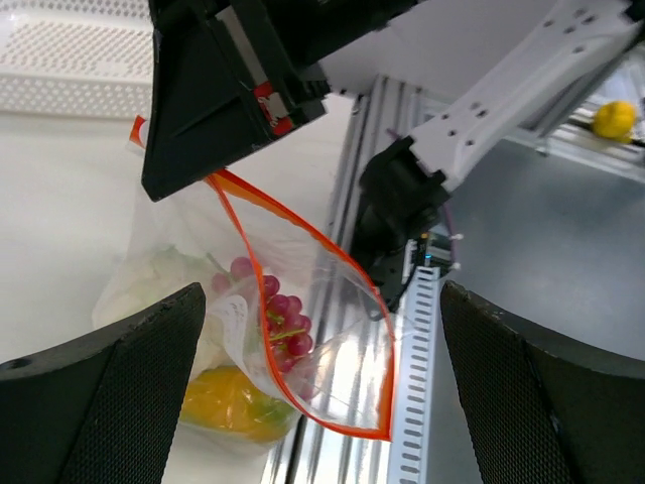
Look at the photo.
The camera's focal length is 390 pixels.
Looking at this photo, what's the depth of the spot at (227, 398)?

roughly 314 mm

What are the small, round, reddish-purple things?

They look like red grapes.

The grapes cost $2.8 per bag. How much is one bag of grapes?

$2.8 per bag

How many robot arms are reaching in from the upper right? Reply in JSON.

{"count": 2}

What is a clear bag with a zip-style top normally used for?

Storing food

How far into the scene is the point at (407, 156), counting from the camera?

roughly 382 mm

